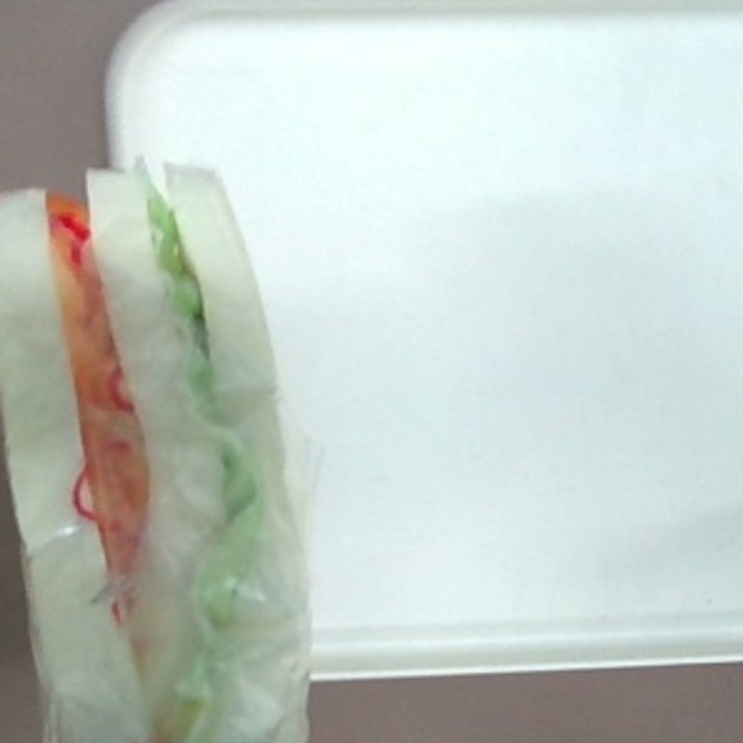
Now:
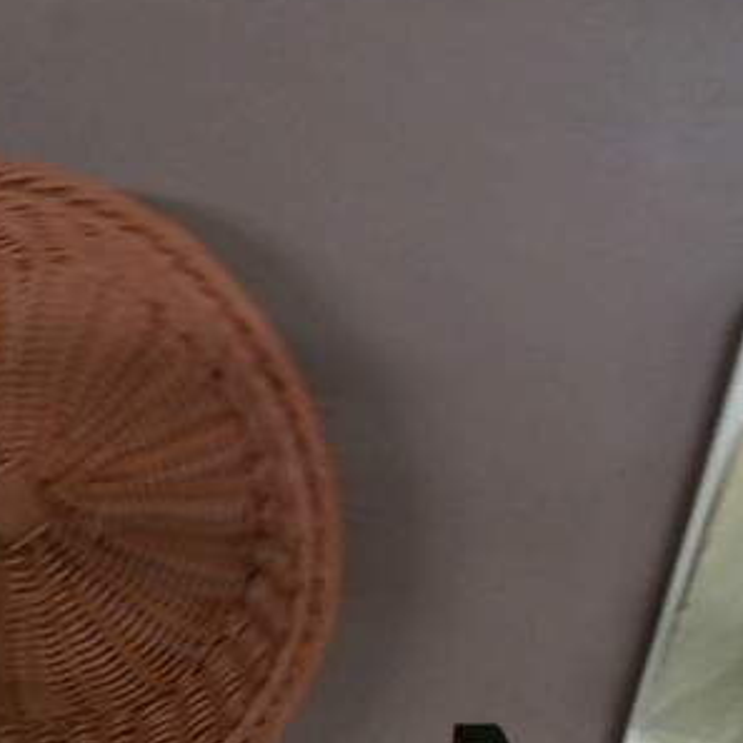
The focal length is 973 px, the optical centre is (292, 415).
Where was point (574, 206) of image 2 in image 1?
out of view
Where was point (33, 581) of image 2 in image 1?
out of view
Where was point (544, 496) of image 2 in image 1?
out of view
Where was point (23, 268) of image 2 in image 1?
out of view
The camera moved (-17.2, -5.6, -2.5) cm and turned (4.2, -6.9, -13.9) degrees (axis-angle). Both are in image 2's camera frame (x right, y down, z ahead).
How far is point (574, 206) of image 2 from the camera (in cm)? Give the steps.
Same point in image 1: out of view, so can't triangulate
Estimated depth ≈ 38.6 cm
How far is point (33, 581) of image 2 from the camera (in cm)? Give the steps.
Same point in image 1: out of view, so can't triangulate
Estimated depth ≈ 43.4 cm
